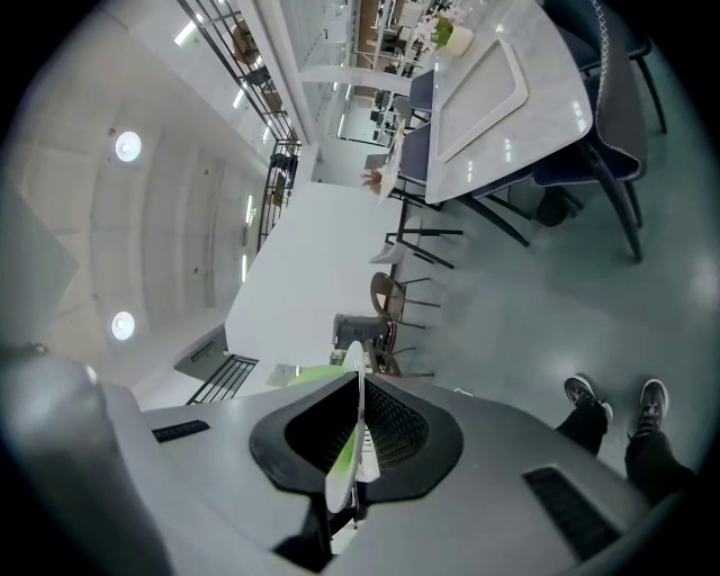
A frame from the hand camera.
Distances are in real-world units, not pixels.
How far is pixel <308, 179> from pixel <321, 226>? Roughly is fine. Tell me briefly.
As the crow flies, pixel <308, 179> to pixel <321, 226> is 216 centimeters.
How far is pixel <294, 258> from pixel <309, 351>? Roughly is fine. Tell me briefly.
As the crow flies, pixel <294, 258> to pixel <309, 351> is 198 centimeters.
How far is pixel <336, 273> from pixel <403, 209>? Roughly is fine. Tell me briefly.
As the crow flies, pixel <336, 273> to pixel <403, 209> is 180 centimeters.
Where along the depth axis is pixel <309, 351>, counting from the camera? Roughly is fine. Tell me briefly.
The depth of pixel <309, 351> is 347 centimeters.
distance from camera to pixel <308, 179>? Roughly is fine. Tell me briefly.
The distance from the camera to pixel <308, 179> is 400 centimeters.
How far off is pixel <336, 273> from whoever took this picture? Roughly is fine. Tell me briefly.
By my estimate, pixel <336, 273> is 320 centimeters from the camera.
